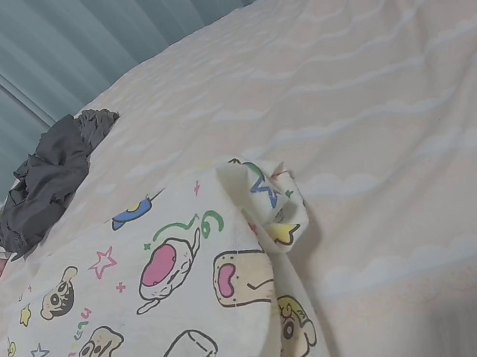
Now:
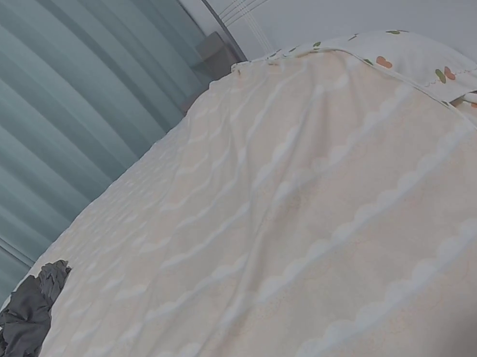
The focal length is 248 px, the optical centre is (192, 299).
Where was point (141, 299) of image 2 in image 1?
[259, 122]
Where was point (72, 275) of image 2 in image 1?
[121, 120]
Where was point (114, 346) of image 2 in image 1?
[210, 173]
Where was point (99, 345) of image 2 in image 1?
[180, 174]
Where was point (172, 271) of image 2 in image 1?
[311, 97]
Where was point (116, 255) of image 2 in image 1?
[197, 91]
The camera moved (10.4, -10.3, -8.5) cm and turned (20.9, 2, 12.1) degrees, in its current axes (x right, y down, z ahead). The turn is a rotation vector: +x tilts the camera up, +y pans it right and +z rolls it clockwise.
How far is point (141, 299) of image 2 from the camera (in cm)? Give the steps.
Same point in image 1: (259, 122)
Lens distortion: too large to triangulate
Estimated depth ~ 36.2 cm
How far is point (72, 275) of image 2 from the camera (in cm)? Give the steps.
Same point in image 1: (121, 120)
Lens distortion: too large to triangulate
Estimated depth ~ 69.1 cm
